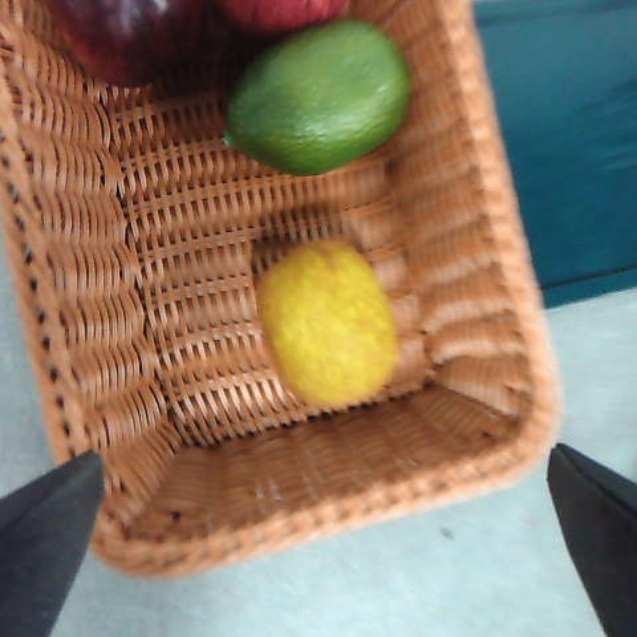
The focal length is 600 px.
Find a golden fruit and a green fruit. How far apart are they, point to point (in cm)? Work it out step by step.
Golden fruit: pixel (327, 324), depth ≈ 23.9 cm
Green fruit: pixel (319, 97), depth ≈ 24.1 cm
Gap in the image plane ≈ 9.1 cm
Depth gap = 24.1 - 23.9 = 0.2 cm
Total distance = sqrt(gap in the image plane^2 + depth gap^2) = sqrt(9.1^2 + 0.2^2) = 9.1 cm
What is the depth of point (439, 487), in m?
0.23
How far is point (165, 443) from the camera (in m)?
0.27
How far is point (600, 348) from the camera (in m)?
0.32
